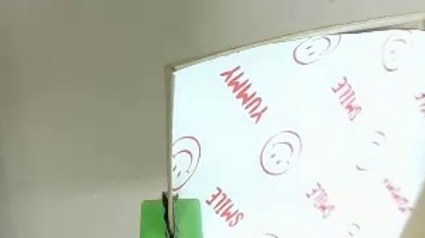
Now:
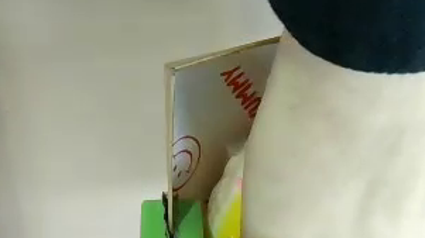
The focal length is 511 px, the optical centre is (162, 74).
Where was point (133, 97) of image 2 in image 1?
[118, 24]
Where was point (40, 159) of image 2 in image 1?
[22, 86]
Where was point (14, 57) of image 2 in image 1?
out of view
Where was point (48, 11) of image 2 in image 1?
out of view
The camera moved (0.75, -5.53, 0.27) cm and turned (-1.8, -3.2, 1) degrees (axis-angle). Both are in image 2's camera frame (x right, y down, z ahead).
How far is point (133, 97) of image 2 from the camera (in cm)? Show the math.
Match in image 1: (118, 24)
Lens distortion: small
Without the rotation = (118, 24) rotated by (1.8, 3.2, -1) degrees = (146, 8)
Disparity in y = 8 − 97 = -89 px
Pixels from centre = 8 − 74 = -66 px
Depth = (focal length × move down − pixels from centre × move ahead) ÷ disparity = (511 × (-5.53) − (-66) × 0.27) ÷ (-89) = (-2825.83 − (-17.82)) ÷ (-89) = -2808.01 ÷ (-89) = 31.6 cm
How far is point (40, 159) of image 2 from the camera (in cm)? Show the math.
Match in image 1: (22, 86)
Lens distortion: small
Without the rotation = (22, 86) rotated by (1.8, 3.2, -1) degrees = (52, 72)
Disparity in y = 72 − 159 = -87 px
Pixels from centre = 72 − 74 = -2 px
Depth = (focal length × move down − pixels from centre × move ahead) ÷ disparity = (511 × (-5.53) − (-2) × 0.27) ÷ (-87) = (-2825.83 − (-0.54)) ÷ (-87) = -2825.29 ÷ (-87) = 32.5 cm
